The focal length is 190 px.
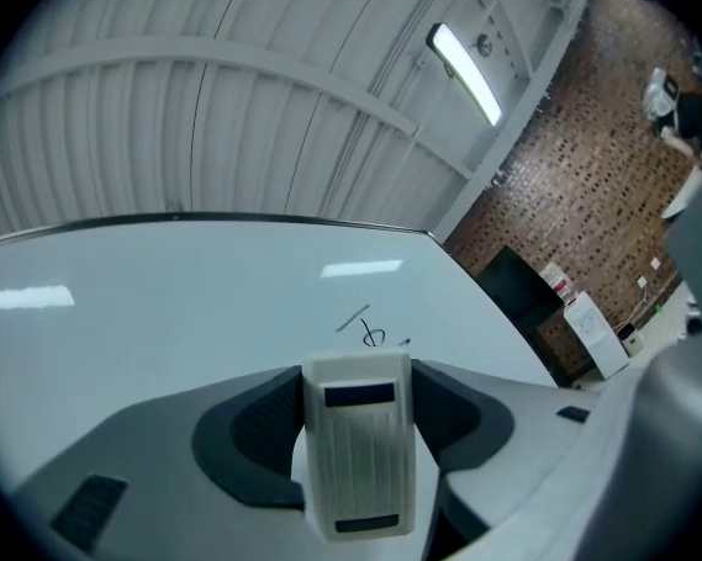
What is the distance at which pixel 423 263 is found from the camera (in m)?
0.343

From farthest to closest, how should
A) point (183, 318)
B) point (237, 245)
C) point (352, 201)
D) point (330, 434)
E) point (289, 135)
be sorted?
point (352, 201), point (289, 135), point (237, 245), point (183, 318), point (330, 434)

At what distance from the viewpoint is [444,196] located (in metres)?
2.260

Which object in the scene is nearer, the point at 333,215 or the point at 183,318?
the point at 183,318

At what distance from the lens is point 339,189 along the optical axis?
1.516m

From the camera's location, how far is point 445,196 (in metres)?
2.271

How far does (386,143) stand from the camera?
1362mm

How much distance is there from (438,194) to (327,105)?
5.887 ft

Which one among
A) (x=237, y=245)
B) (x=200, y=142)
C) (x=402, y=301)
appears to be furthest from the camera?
(x=200, y=142)

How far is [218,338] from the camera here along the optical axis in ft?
0.377

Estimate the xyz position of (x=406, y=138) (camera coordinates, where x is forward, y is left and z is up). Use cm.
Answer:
(139.2, -49.8, 127.9)

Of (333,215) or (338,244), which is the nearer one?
(338,244)

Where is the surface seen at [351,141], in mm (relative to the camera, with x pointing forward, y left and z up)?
(1225, 2, 1070)

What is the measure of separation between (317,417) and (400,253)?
0.299 m

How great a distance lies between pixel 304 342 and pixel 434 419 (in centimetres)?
10.7

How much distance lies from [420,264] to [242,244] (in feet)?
0.947

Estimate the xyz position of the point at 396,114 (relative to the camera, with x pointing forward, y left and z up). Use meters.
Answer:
(1.061, -0.331, 1.217)

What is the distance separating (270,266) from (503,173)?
2720mm

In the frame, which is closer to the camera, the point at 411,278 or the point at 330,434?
the point at 330,434

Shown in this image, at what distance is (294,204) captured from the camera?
1418 mm

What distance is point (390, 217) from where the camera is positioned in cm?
210.4

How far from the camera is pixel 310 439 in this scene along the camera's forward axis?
2.69 inches

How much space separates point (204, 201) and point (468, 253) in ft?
9.195
